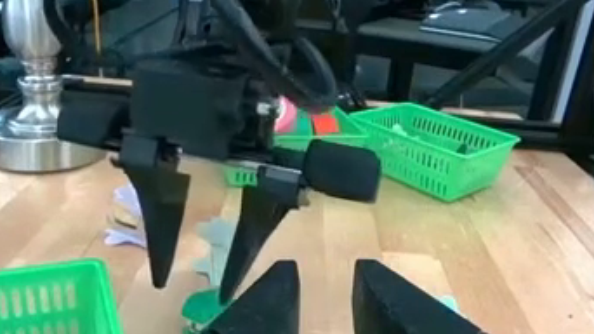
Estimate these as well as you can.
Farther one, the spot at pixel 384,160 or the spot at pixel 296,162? The spot at pixel 384,160
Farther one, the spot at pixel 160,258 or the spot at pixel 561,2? The spot at pixel 561,2
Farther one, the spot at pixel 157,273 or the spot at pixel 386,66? The spot at pixel 386,66
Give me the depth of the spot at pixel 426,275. 18 inches
